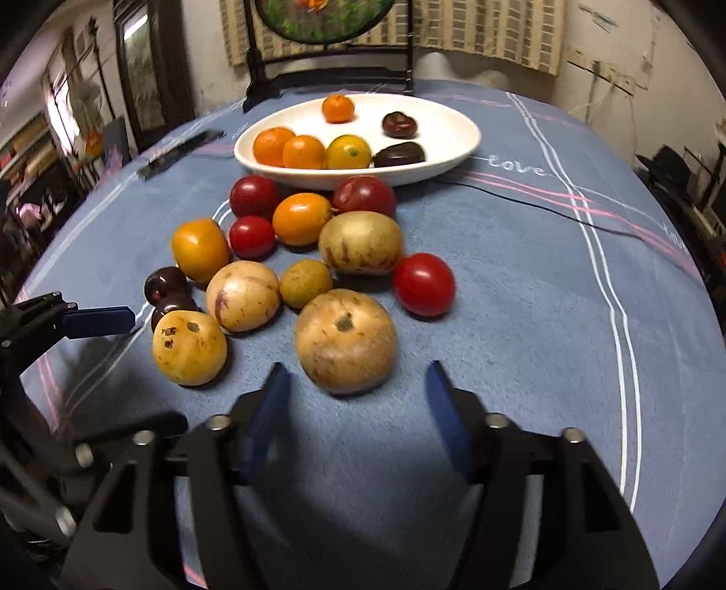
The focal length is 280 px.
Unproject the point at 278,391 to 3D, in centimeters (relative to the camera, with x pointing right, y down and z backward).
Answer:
(-3.1, 3.7, -10.0)

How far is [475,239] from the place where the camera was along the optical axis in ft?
0.564

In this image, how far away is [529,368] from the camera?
0.380 feet

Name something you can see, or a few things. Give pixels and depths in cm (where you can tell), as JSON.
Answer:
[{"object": "dark wooden stand", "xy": [331, 68], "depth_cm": 43.4}, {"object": "dark-framed tall cabinet", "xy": [145, 76]}, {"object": "plaid curtain", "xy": [480, 36]}]

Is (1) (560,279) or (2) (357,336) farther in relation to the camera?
(1) (560,279)

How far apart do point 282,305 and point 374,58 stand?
1207mm

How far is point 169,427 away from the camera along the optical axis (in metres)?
0.080

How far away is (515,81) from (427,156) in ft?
3.283

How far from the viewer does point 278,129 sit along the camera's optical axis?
0.718 feet

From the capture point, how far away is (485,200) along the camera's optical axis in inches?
7.81

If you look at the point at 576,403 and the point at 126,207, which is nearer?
the point at 576,403

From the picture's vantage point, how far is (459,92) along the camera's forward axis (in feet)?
1.424

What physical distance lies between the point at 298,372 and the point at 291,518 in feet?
0.220

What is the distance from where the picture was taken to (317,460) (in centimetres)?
9.9

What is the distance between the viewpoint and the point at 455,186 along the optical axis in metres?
0.211

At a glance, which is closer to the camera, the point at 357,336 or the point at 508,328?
the point at 357,336

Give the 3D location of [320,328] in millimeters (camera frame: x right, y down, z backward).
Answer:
(-16, 13, -110)
